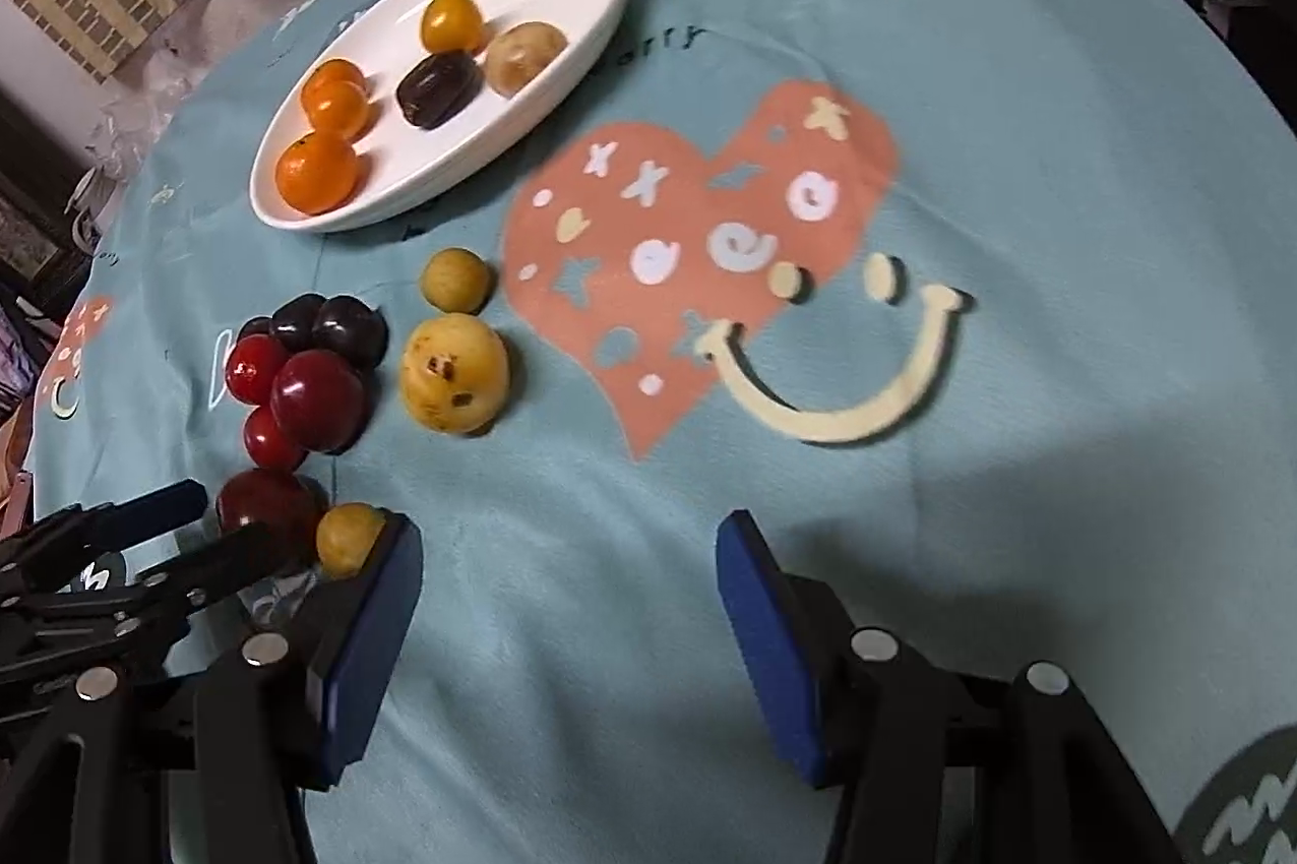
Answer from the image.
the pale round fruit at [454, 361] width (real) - 3 cm
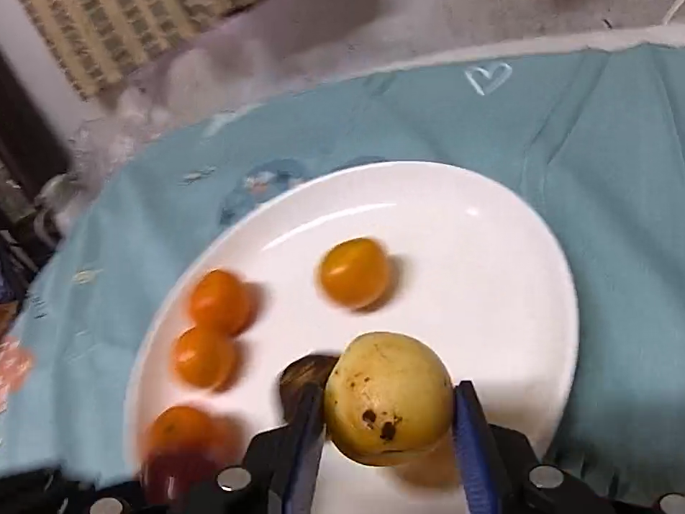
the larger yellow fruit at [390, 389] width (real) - 3 cm
